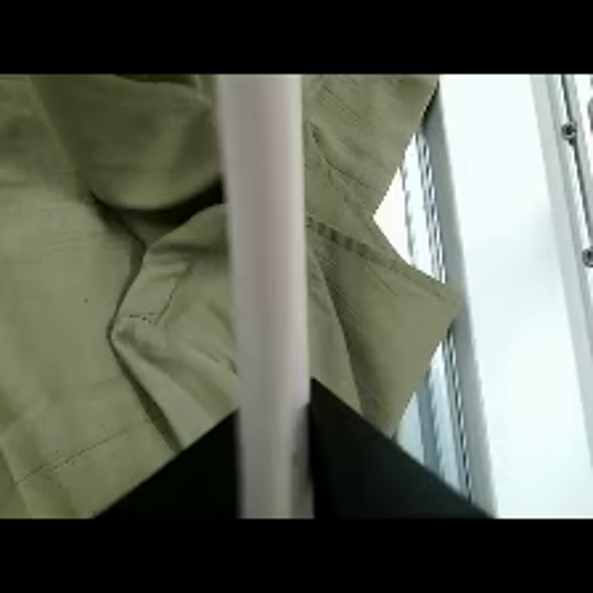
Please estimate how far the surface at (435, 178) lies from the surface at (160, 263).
144 mm.
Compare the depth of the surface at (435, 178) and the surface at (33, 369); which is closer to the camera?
The surface at (33, 369).
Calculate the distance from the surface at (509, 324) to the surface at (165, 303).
168 mm.
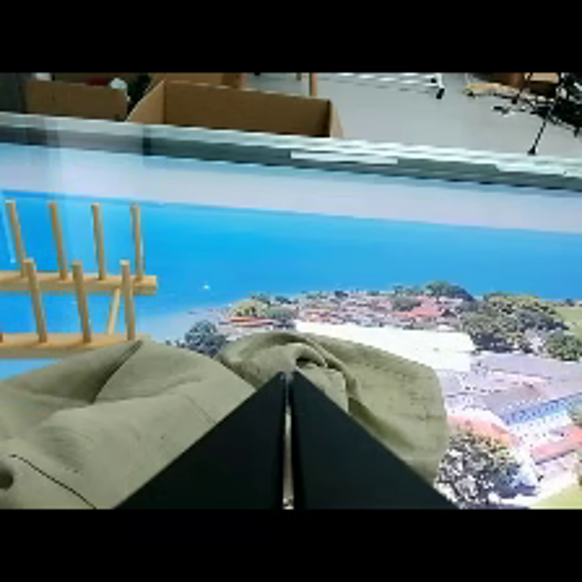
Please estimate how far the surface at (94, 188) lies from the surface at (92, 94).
1692 mm.
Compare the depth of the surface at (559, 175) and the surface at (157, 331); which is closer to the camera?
The surface at (157, 331).
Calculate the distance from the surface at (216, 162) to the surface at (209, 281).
346 mm.
